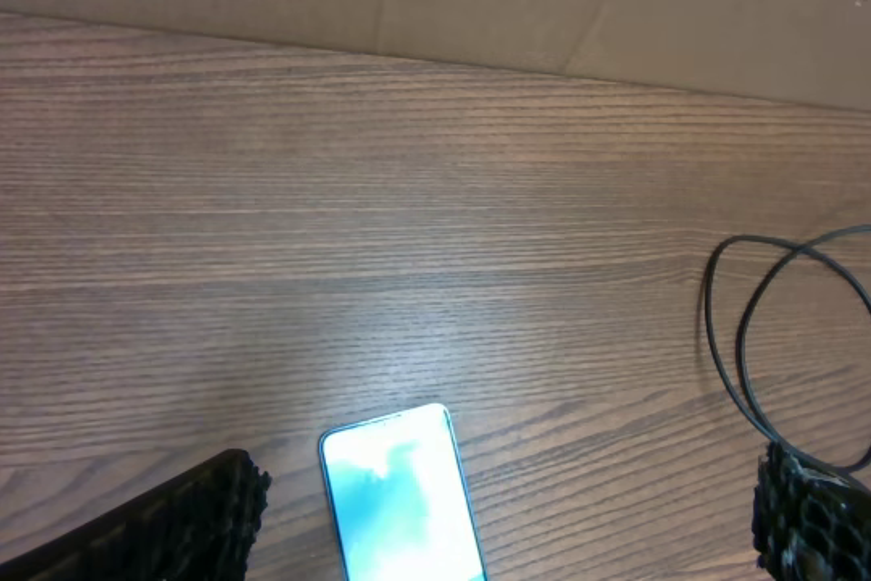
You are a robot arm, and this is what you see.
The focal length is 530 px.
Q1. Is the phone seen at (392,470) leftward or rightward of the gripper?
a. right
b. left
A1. b. left

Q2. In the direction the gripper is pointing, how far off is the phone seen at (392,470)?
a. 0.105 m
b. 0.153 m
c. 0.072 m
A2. b. 0.153 m

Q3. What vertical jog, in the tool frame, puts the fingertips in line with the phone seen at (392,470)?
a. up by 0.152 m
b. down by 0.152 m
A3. b. down by 0.152 m

